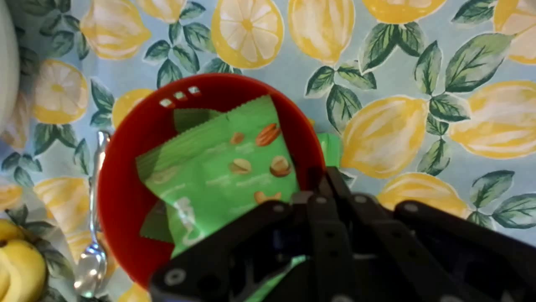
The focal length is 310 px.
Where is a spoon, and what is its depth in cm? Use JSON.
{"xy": [90, 275], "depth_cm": 37.1}
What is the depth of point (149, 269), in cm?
15.8
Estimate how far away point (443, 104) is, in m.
0.280
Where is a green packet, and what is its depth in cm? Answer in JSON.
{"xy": [220, 169], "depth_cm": 15.8}
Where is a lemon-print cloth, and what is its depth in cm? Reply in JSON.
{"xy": [404, 72], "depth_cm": 28.1}
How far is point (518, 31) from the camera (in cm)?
25.9
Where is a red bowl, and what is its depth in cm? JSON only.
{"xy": [127, 200], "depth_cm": 16.5}
